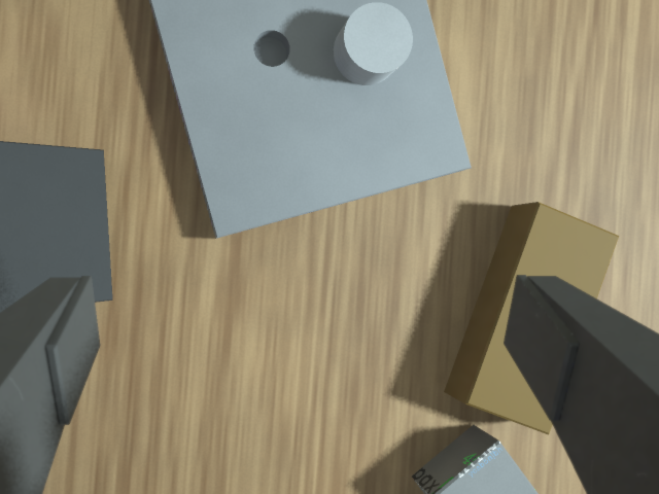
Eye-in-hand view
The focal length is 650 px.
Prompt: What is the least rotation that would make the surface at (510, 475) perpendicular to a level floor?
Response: 90°.

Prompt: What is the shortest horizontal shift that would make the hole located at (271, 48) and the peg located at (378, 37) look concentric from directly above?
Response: 3.7 centimeters.

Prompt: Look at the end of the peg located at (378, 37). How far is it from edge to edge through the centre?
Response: 2.6 centimeters.

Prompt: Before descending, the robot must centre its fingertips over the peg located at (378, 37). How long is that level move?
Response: 9.9 centimeters.

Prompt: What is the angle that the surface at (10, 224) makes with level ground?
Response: 42°.

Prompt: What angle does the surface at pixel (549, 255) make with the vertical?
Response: 90°.

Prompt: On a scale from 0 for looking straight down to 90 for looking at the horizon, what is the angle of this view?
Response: 12°.

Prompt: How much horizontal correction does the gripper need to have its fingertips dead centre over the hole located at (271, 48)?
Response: 8.9 centimeters.

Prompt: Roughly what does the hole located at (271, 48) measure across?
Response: 1.4 centimeters.

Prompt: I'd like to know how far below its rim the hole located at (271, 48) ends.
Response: 0.8 centimeters.

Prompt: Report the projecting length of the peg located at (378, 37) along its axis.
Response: 1.8 centimeters.

